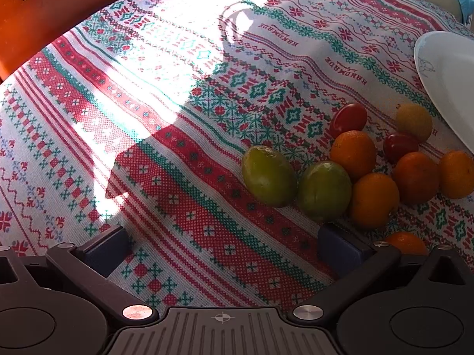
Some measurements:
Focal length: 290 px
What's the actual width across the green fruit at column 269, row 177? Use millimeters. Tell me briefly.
Looks like 25 mm.
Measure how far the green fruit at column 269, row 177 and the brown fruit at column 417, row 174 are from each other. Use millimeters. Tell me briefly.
About 91 mm, straight-line.
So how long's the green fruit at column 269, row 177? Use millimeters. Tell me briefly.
Maybe 36 mm.
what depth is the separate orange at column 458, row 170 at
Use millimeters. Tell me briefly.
144 mm.
